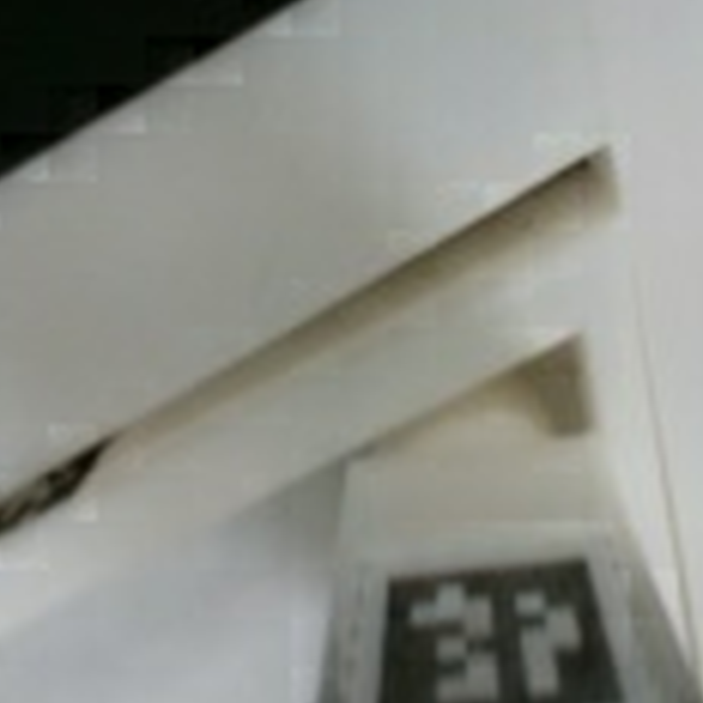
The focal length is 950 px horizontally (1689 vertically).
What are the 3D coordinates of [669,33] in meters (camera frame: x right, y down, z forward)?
(0.036, -0.020, 0.105)

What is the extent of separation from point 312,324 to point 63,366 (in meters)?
0.03

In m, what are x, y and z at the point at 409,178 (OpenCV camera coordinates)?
(0.007, -0.011, 0.112)

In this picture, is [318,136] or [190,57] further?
[190,57]

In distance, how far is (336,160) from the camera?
0.11 meters

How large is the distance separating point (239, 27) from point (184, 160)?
0.03 meters

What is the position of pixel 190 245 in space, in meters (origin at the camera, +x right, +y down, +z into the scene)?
(-0.019, -0.007, 0.115)

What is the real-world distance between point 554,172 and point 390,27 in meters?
0.02

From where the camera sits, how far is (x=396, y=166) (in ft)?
0.37

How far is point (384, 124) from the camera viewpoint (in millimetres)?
111

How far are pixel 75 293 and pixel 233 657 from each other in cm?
4.7

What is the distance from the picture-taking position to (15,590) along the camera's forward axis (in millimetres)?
122

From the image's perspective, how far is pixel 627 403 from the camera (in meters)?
0.11

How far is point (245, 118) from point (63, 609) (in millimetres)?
62

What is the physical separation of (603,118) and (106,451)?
6.5 centimetres

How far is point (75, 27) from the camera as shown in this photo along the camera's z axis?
142mm

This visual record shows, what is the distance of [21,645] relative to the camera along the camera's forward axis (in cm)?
15.3

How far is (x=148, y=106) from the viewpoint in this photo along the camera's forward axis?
0.11 meters

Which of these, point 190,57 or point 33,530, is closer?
point 33,530

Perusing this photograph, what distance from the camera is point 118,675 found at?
0.500ft

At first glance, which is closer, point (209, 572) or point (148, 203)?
point (148, 203)
